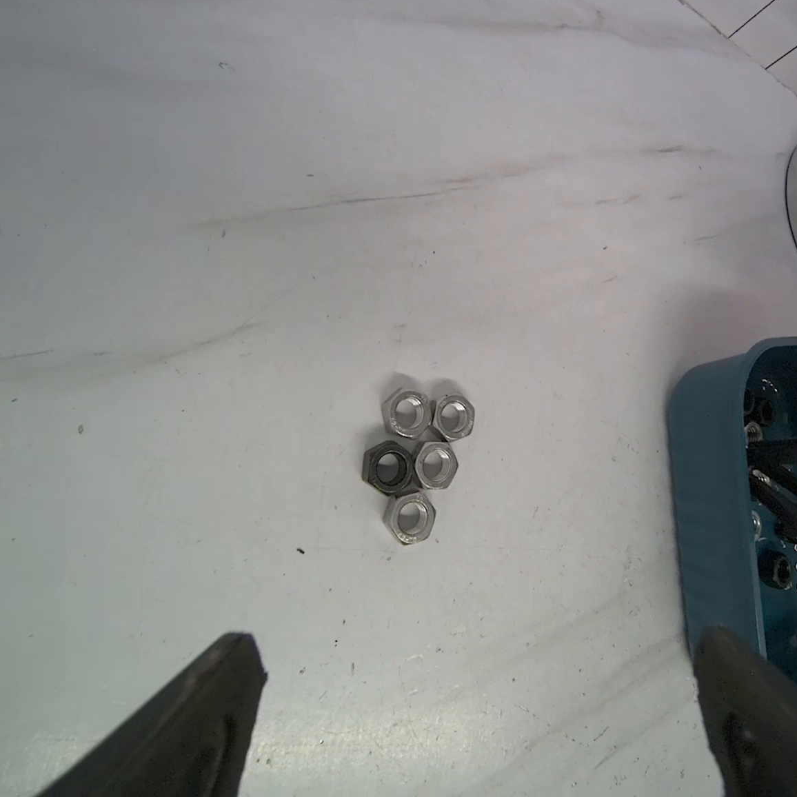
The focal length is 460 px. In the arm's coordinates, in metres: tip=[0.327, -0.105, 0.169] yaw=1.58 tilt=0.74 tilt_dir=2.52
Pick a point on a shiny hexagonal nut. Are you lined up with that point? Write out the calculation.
Shiny hexagonal nut: pixel (410, 513)
Going straight down, the gripper lands at: (312, 527)
Offset right in the picture ≈ 0.050 m
Offset up in the picture ≈ 0.003 m
Picture right, in the arm's axes = (cos(yaw), sin(yaw)) = (cos(1.58), sin(1.58)) = (-0.009, 1.000)
Picture up, in the arm's axes = (-sin(yaw), cos(yaw)) = (-1.000, -0.009)
Move = offset right × picture right + offset up × picture up = 0.050 × (-0.009, 1.000) + 0.003 × (-1.000, -0.009) = (-0.003, 0.050) m
Goal = tip + move = (0.327, -0.105) + (-0.003, 0.050) = (0.324, -0.055) m
Distance to move = √((-0.003)² + 0.050²) = 0.050 m
Lined up (within 0.02 m)? 0.050 ≥ 0.02, so no
